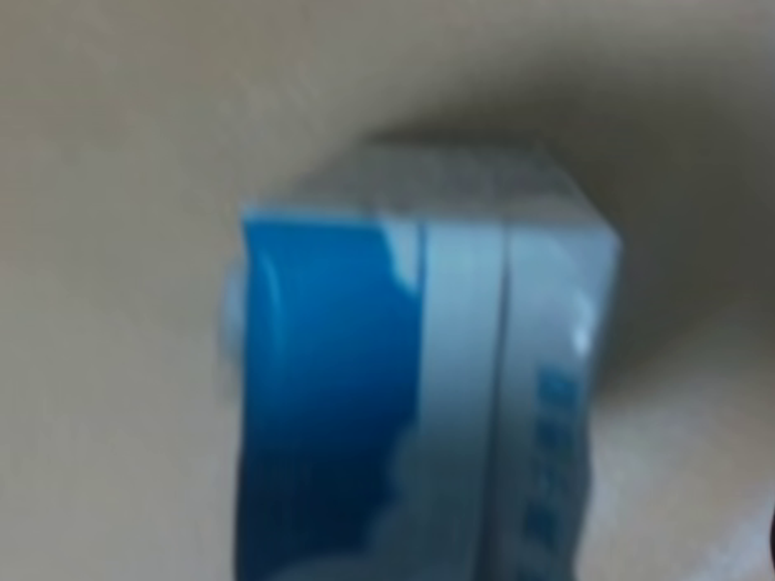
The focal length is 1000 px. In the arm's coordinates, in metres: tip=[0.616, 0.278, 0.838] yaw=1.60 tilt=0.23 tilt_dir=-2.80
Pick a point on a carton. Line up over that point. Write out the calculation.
Carton: at (416, 416)
Spot straight below the gripper: (353, 501)
Gap right in the image ≈ 0.007 m
Gap up in the image ≈ 0.015 m
Image right, in the arm's axes = (cos(yaw), sin(yaw)) = (cos(1.60), sin(1.60)) = (-0.029, 1.000)
Image up, in the arm's axes = (-sin(yaw), cos(yaw)) = (-1.000, -0.029)
Move = gap right × image right + gap up × image up = 0.007 × (-0.029, 1.000) + 0.015 × (-1.000, -0.029) = (-0.015, 0.007) m
Goal = tip + move = (0.616, 0.278) + (-0.015, 0.007) = (0.601, 0.285) m
Distance to move = √((-0.015)² + 0.007²) = 0.017 m
Already lined up (within 0.02 m)? 0.017 < 0.02, so yes
